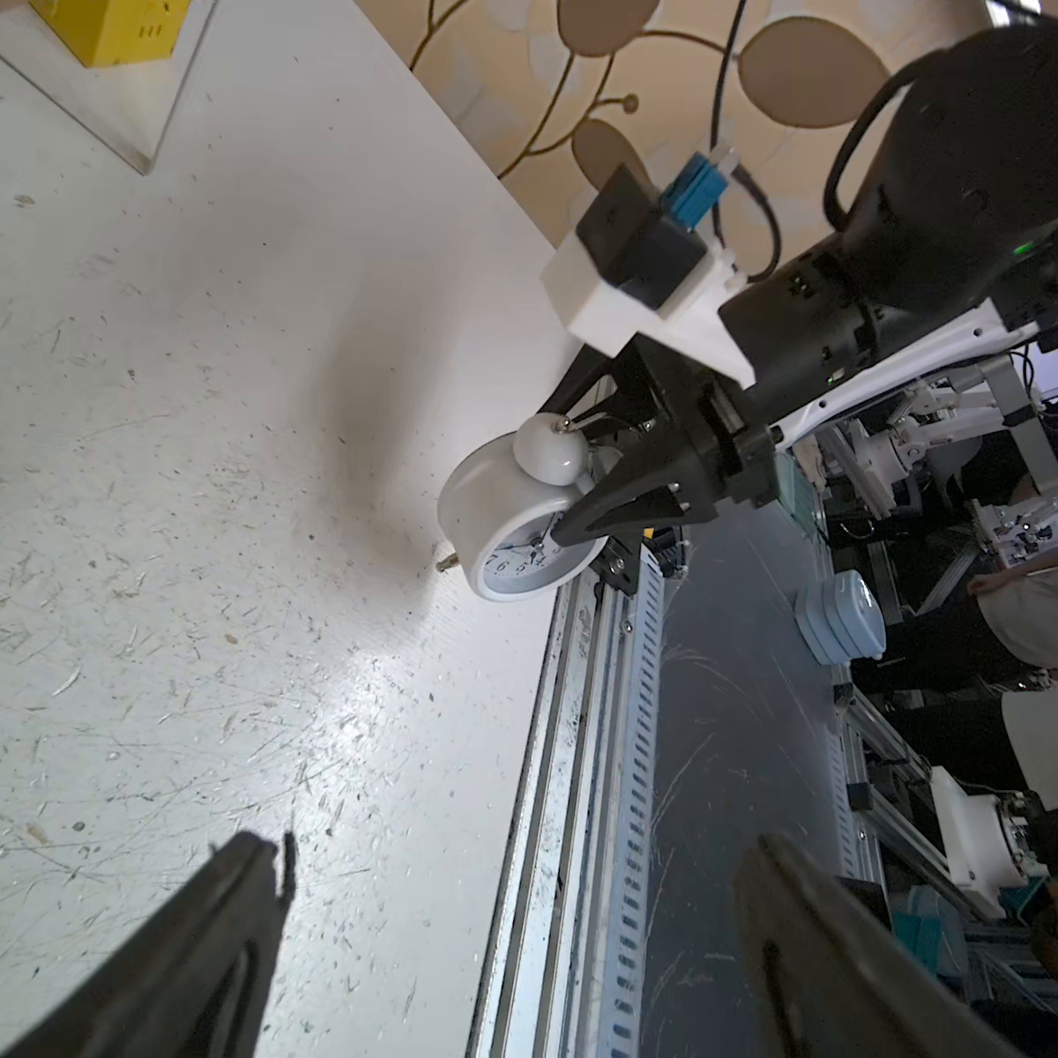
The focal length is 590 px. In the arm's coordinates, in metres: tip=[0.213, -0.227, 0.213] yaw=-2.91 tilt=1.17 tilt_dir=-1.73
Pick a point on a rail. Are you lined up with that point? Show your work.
Rail: pixel (592, 733)
Going straight down, the gripper lands at: (155, 892)
Error right in the image ≈ 0.264 m
Error up in the image ≈ 0.097 m
Image right, in the arm's axes = (cos(yaw), sin(yaw)) = (cos(-2.91), sin(-2.91)) = (-0.973, -0.230)
Image up, in the arm's axes = (-sin(yaw), cos(yaw)) = (0.230, -0.973)
Move = error right × image right + error up × image up = 0.264 × (-0.973, -0.230) + 0.097 × (0.230, -0.973) = (-0.235, -0.155) m
New position = tip + move = (0.213, -0.227) + (-0.235, -0.155) = (-0.022, -0.382) m
Length of the move = √((-0.235)² + (-0.155)²) = 0.282 m
Lined up (within 0.02 m)? 0.282 ≥ 0.02, so no
